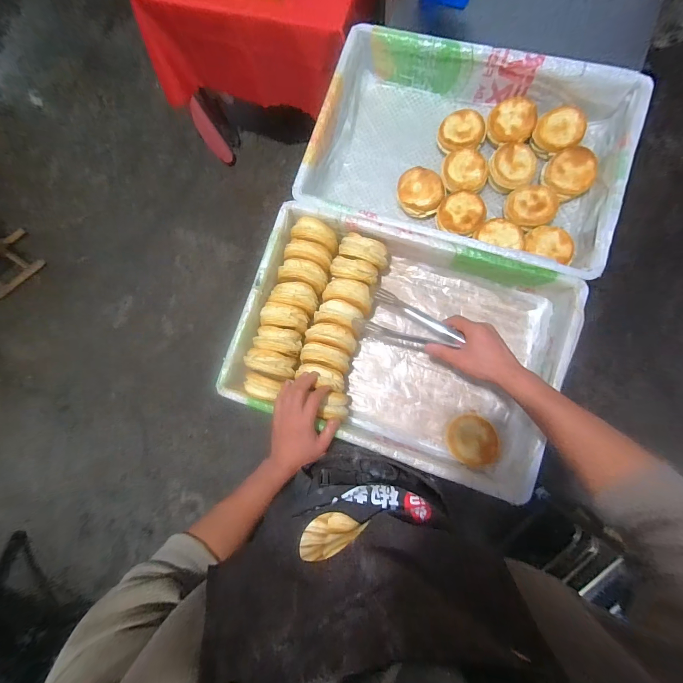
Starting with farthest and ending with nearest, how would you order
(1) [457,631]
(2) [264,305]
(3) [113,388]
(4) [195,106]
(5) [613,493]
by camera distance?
(3) [113,388], (4) [195,106], (2) [264,305], (5) [613,493], (1) [457,631]

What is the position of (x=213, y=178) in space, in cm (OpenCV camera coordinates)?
(-67.1, -85.0, 177.0)

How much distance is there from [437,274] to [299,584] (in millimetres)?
622

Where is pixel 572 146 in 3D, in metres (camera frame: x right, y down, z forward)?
(0.474, -0.400, 0.694)

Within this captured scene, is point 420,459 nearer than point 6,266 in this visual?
Yes

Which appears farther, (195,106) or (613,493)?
(195,106)

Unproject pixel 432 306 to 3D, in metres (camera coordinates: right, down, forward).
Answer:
(0.198, -0.075, 0.736)

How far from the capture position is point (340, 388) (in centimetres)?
66.8

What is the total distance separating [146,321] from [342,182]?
1340 millimetres

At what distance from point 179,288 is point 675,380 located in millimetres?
2295

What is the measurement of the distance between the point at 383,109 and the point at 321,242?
0.40 m

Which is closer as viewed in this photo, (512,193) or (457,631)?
(457,631)

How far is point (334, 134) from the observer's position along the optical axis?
760 mm

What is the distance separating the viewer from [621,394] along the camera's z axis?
156.1cm

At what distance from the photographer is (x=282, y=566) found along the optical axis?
0.33 m

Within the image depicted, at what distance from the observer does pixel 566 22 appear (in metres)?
0.78

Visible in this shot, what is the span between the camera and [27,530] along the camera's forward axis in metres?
1.62

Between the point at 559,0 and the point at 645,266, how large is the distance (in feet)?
4.63

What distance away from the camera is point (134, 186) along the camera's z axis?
1.78m

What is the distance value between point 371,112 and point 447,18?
331mm

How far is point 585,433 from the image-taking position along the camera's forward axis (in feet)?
1.45

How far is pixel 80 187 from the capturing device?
5.959 ft

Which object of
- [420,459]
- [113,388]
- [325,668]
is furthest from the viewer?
[113,388]
